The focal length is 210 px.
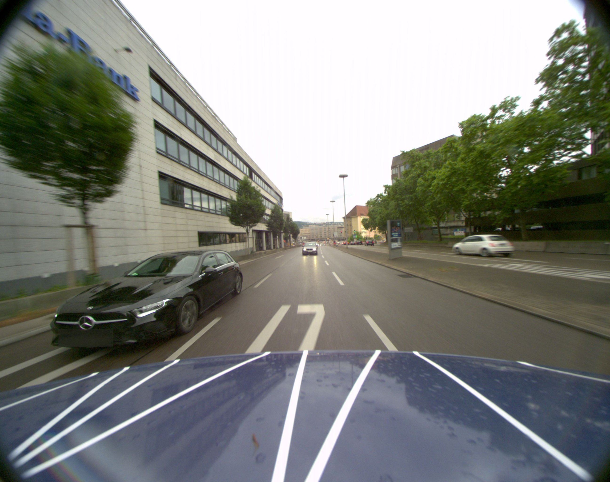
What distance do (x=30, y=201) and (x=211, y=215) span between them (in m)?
14.2

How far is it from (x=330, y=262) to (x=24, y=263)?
47.8 feet

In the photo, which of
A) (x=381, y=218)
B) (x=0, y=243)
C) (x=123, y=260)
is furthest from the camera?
(x=381, y=218)

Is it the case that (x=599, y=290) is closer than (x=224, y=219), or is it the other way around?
(x=599, y=290)

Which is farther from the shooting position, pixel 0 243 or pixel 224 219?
pixel 224 219

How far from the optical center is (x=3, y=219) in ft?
25.3

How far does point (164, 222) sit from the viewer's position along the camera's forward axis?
15.7 meters

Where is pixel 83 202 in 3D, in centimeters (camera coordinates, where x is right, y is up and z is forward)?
(-682, 126, 656)

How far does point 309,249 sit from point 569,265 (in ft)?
62.9

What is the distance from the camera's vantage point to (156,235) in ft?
48.8

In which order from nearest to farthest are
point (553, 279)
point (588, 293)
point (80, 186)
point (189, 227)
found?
point (588, 293) < point (80, 186) < point (553, 279) < point (189, 227)

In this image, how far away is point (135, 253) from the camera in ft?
42.9

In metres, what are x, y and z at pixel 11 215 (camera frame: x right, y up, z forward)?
(-10.88, 1.01, 7.91)

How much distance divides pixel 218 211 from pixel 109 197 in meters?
18.5

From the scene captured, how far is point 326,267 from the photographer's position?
1282 cm

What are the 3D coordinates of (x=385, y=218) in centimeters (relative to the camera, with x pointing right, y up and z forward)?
(1897, 608, 5130)

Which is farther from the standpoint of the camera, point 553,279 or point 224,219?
point 224,219

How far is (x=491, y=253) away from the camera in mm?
13539

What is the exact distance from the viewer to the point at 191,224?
19.0 m

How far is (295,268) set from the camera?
12958 mm

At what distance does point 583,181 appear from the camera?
2178 cm

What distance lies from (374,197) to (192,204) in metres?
57.4

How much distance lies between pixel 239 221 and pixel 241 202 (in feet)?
5.96
